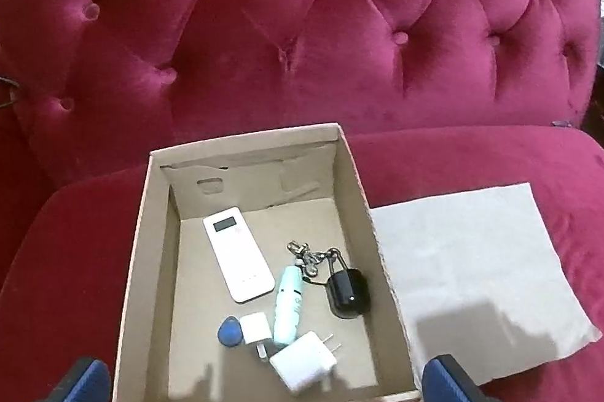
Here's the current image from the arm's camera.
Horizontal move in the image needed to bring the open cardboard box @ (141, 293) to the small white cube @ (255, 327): right.
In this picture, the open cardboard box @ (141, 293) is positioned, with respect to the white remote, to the left.
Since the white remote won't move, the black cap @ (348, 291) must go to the left in the image to meet it.
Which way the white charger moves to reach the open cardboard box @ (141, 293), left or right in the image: left.
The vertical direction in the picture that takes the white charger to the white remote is up.
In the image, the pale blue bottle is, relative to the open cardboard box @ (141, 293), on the right.
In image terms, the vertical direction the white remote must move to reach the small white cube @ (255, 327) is down.
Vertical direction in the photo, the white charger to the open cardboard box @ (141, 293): up.
